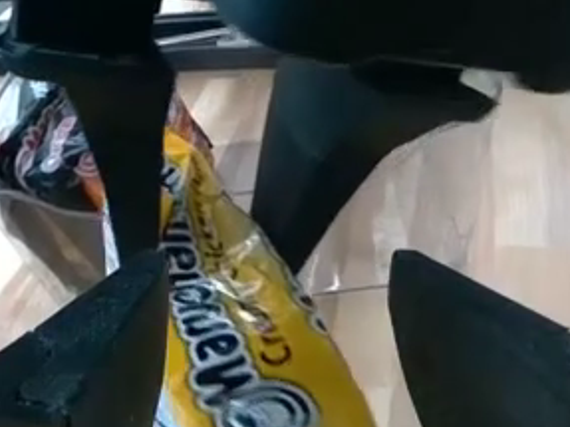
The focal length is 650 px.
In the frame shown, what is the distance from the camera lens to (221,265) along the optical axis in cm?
13.6

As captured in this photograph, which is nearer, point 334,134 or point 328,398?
point 328,398

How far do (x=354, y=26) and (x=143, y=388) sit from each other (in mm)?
56

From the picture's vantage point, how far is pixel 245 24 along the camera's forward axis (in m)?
0.063

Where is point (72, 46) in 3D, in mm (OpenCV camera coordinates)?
(-37, -29, 106)

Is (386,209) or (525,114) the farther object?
(525,114)

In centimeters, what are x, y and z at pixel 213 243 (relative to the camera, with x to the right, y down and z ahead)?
(-1.6, 0.7, 14.4)

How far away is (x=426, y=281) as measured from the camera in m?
0.095

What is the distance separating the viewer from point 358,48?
6.3 centimetres

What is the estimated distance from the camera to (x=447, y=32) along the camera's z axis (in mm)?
63

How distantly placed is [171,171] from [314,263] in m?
0.206

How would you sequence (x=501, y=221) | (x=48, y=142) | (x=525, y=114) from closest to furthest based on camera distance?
(x=48, y=142), (x=501, y=221), (x=525, y=114)

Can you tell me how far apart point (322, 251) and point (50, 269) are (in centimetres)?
14.9

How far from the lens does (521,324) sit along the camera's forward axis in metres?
0.081

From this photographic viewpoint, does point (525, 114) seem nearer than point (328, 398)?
No

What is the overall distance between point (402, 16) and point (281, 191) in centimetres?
9.5

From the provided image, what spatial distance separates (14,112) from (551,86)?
0.991 ft

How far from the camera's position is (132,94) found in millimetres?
113

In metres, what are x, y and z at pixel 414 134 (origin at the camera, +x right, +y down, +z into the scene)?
(0.026, -0.017, 0.136)

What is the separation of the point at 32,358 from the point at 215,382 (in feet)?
0.153

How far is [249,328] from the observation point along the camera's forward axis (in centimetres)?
12.0

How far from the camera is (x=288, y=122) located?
0.511ft

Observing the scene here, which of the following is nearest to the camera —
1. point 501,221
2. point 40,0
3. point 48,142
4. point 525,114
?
point 40,0
